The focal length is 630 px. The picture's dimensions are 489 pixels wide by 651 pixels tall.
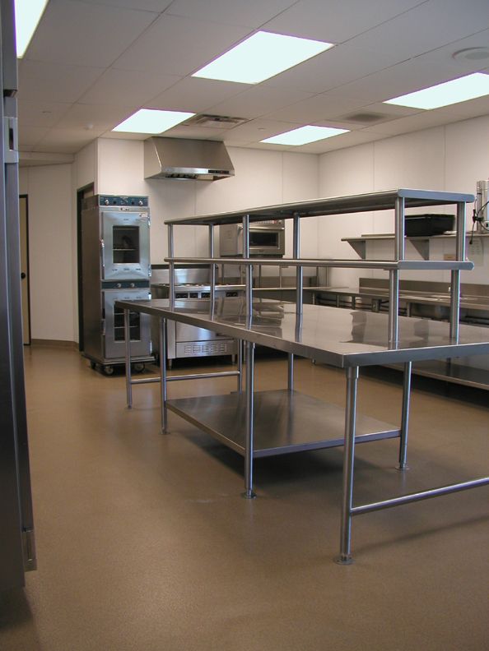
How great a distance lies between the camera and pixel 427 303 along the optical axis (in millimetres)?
5621

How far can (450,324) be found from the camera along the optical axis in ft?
8.83

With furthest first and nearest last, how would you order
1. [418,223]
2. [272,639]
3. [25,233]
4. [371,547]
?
[25,233], [418,223], [371,547], [272,639]

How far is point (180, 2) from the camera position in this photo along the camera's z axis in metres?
3.15

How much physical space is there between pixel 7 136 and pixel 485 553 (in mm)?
2337

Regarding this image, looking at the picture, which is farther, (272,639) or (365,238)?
(365,238)

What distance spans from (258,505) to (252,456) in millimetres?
233

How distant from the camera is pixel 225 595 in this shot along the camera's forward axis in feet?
7.23

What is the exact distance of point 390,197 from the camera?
2377 mm

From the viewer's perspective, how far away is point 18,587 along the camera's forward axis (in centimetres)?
212

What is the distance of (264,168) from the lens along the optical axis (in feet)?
24.8

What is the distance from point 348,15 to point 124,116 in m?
2.86

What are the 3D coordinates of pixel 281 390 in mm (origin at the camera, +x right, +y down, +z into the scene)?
(255, 445, 4273)

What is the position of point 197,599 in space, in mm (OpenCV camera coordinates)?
(-161, 952, 2180)

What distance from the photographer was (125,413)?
471 centimetres

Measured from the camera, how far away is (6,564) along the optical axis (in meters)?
2.03

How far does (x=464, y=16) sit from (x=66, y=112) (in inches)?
138

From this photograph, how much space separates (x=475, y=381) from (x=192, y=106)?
10.7 ft

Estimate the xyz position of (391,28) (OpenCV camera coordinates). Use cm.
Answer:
(82, -166, 351)

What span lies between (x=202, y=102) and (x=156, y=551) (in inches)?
150

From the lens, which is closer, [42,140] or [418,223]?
[418,223]

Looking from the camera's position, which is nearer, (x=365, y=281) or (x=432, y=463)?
(x=432, y=463)

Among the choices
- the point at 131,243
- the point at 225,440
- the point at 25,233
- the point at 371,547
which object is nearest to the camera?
the point at 371,547
